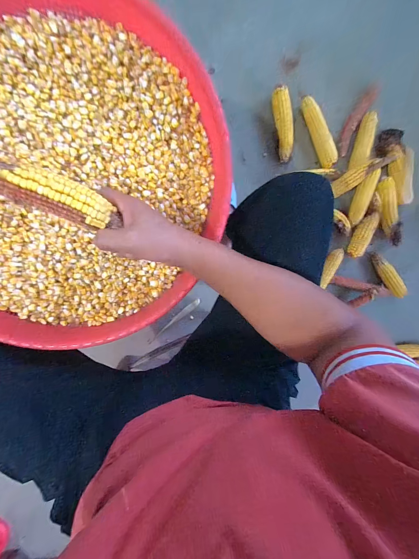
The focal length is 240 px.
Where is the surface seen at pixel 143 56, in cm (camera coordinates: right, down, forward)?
(-8.9, -30.3, 32.3)

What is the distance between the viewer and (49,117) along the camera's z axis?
1.095 ft

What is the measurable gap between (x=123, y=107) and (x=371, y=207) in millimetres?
763

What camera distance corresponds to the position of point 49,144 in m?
0.337

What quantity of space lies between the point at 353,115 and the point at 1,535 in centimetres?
173.0

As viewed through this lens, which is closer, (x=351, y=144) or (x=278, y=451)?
(x=278, y=451)

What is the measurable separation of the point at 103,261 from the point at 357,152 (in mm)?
826

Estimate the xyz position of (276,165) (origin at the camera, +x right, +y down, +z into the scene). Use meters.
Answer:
(0.208, -0.351, 0.733)

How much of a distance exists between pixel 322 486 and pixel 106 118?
46.6 centimetres

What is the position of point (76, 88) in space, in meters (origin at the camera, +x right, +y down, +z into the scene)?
(-0.187, -0.268, 0.334)

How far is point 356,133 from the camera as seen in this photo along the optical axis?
74.6 centimetres

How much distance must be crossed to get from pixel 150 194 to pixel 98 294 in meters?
0.167

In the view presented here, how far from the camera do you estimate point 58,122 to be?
333mm

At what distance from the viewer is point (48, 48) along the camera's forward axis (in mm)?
319

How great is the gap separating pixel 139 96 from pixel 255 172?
49.0cm

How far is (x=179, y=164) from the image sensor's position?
0.346m

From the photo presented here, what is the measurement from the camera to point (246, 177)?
0.756 m

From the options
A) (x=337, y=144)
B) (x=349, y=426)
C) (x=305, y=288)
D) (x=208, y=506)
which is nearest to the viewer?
(x=208, y=506)

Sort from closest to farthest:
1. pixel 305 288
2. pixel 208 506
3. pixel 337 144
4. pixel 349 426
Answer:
pixel 208 506 → pixel 349 426 → pixel 305 288 → pixel 337 144

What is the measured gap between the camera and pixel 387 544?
12.6 cm

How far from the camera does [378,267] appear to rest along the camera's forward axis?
797 mm

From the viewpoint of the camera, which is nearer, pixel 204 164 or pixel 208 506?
pixel 208 506

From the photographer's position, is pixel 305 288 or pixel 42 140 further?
pixel 42 140
